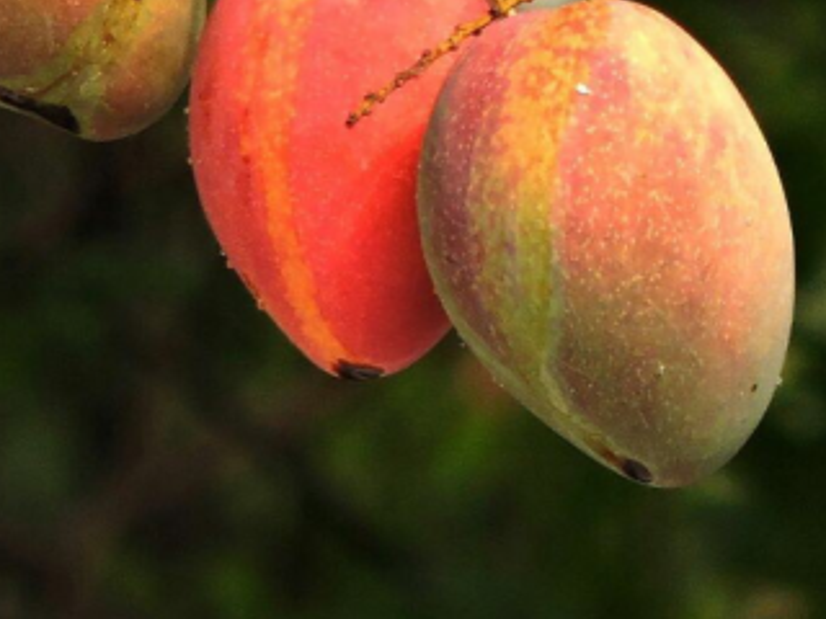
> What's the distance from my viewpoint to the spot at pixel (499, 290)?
0.586 m
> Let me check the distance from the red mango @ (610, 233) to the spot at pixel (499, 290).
0.026 m
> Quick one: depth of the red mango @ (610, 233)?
0.585 m
